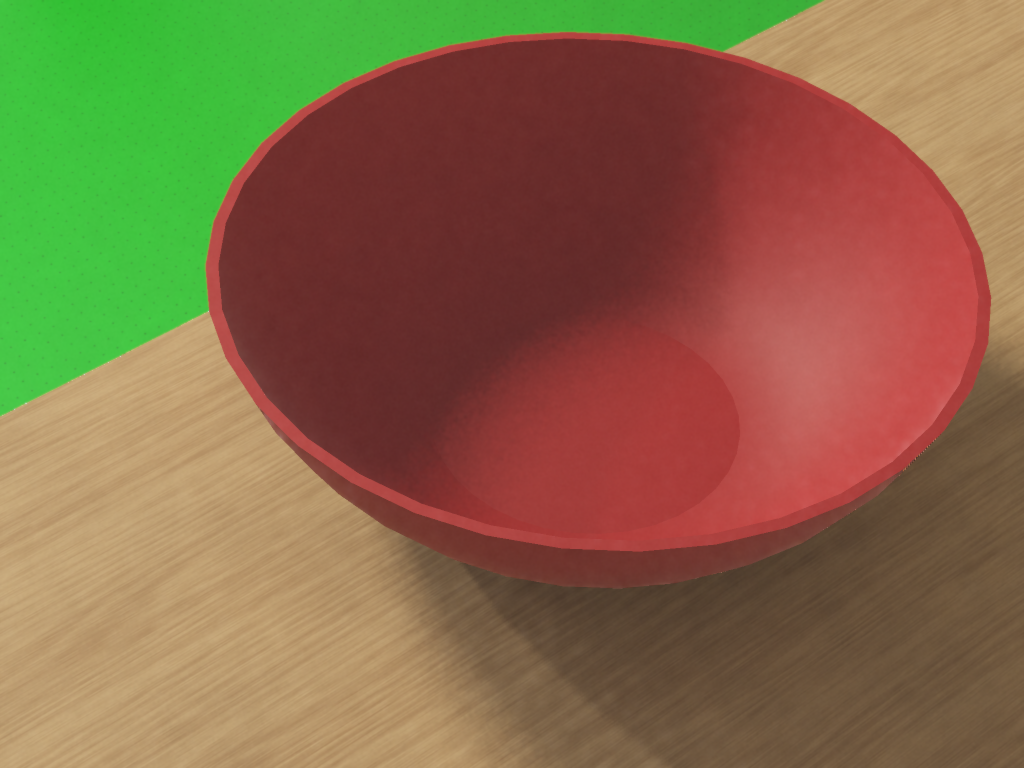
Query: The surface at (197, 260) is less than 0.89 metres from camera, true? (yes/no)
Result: no
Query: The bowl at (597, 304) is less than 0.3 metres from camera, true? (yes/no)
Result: no
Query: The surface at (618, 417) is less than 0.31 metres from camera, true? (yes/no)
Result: no
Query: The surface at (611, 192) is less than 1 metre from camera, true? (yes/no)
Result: yes
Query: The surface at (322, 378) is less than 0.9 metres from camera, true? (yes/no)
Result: yes
